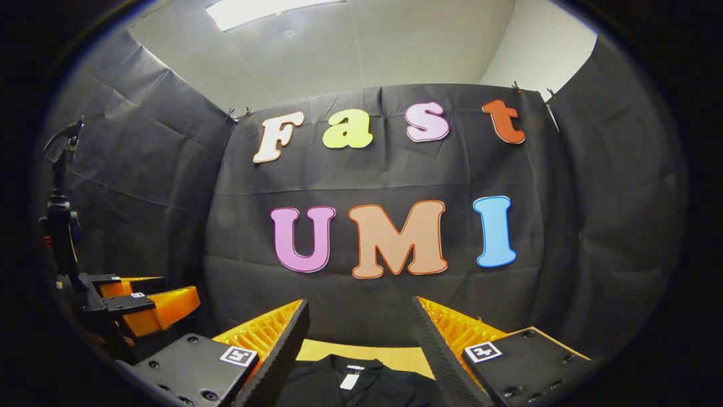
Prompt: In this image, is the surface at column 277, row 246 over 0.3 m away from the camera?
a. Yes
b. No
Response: a

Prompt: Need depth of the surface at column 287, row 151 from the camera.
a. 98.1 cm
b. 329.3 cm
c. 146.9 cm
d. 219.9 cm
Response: a

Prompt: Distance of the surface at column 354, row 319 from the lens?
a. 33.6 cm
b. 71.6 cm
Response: b

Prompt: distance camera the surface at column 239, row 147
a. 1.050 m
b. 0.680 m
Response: a

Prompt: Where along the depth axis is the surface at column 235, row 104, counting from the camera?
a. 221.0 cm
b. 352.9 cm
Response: a

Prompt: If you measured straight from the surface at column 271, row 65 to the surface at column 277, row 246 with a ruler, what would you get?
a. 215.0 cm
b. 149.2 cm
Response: a

